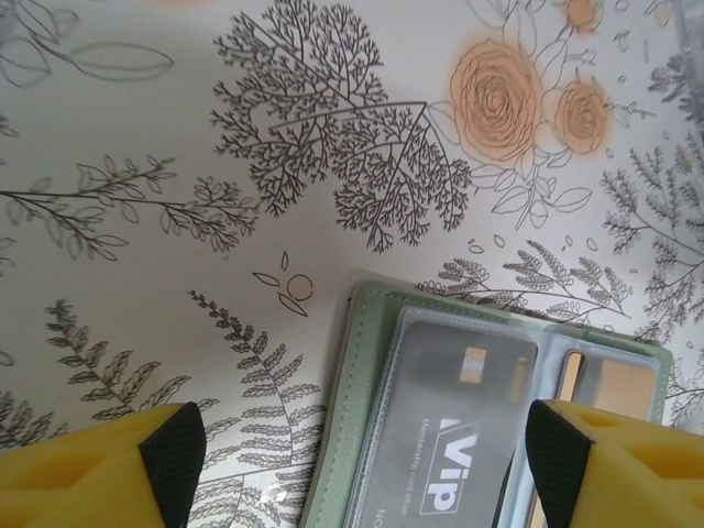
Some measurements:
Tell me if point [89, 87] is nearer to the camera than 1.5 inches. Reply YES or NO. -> NO
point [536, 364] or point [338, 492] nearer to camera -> point [338, 492]
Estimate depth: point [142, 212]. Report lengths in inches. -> 4.0 inches
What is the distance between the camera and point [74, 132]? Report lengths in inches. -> 3.7 inches
